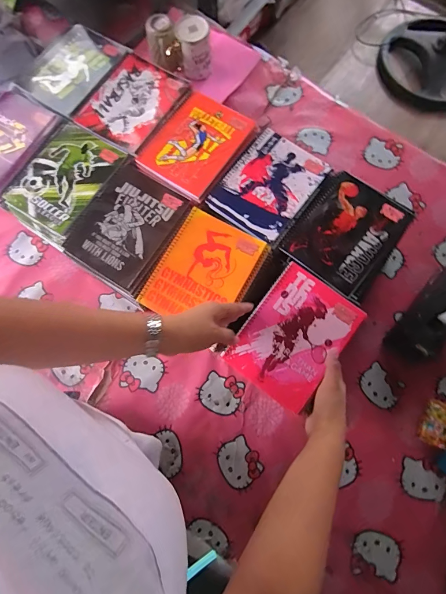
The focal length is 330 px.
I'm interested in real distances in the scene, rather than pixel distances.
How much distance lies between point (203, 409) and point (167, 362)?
0.113 metres

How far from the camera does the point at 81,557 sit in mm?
206

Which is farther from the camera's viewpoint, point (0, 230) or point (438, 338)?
point (0, 230)

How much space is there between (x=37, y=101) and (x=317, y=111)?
610mm

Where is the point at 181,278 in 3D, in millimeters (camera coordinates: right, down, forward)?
(-72, -32, 561)

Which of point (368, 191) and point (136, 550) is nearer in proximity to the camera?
point (136, 550)

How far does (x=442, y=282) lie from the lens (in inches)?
23.61

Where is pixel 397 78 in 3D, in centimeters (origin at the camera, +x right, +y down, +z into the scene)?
(64.6, -81.0, 120.6)

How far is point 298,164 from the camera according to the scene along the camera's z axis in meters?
0.615

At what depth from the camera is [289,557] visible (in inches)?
13.80

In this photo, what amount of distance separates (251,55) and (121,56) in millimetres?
329

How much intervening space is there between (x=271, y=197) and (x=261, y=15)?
884 millimetres

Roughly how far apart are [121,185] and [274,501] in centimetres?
56.4

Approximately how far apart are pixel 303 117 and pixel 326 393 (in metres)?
0.635

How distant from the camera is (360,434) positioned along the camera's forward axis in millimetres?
593

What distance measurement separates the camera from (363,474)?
58.2cm

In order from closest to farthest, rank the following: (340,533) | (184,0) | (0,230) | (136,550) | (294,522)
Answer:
1. (136,550)
2. (294,522)
3. (340,533)
4. (0,230)
5. (184,0)

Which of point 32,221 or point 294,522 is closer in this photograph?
point 294,522

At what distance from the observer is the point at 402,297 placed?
0.658 metres

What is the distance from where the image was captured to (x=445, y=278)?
60.0cm

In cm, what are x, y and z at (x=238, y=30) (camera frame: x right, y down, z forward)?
(4.7, -78.0, 95.3)

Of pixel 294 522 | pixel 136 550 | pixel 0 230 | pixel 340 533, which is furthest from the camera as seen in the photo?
pixel 0 230

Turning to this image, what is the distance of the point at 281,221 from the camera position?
1.927ft
